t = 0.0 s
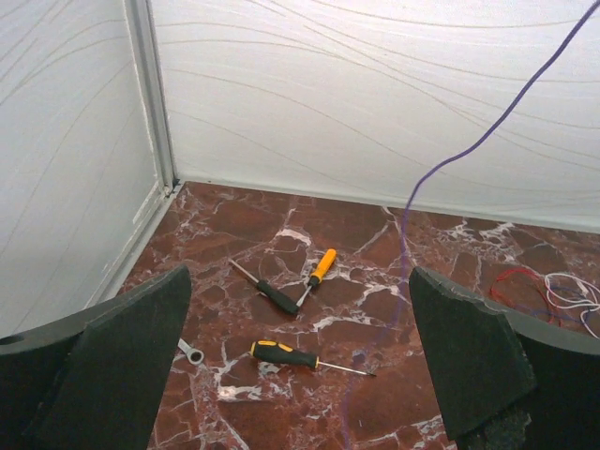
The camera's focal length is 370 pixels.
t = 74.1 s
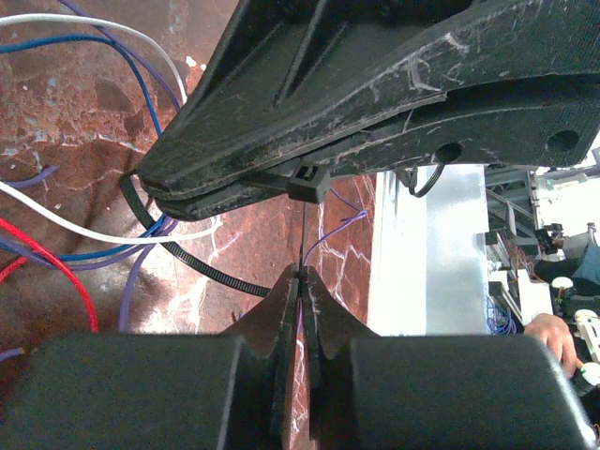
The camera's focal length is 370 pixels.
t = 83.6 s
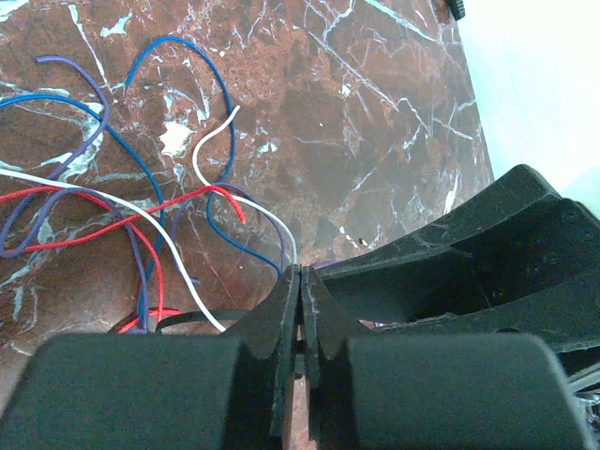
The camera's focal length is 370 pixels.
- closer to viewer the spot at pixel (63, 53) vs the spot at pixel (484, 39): the spot at pixel (63, 53)
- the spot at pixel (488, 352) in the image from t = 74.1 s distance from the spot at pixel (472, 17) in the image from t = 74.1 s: 8 cm
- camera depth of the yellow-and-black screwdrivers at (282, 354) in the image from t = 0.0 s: 45 cm
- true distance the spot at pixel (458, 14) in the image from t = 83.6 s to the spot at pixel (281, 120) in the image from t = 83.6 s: 41 cm
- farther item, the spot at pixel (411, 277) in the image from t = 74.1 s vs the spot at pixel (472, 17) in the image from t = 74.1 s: the spot at pixel (411, 277) in the image from t = 74.1 s
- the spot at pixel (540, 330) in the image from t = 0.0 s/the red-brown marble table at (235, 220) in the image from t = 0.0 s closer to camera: the spot at pixel (540, 330) in the image from t = 0.0 s
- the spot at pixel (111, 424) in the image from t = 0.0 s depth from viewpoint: 9 cm
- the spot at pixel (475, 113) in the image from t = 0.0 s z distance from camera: 62 cm
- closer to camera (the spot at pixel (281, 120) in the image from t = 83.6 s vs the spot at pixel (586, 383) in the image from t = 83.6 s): the spot at pixel (586, 383) in the image from t = 83.6 s
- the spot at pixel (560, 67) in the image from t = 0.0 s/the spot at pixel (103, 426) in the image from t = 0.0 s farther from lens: the spot at pixel (560, 67) in the image from t = 0.0 s
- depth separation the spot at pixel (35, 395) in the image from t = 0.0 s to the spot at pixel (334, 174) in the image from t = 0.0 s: 67 cm
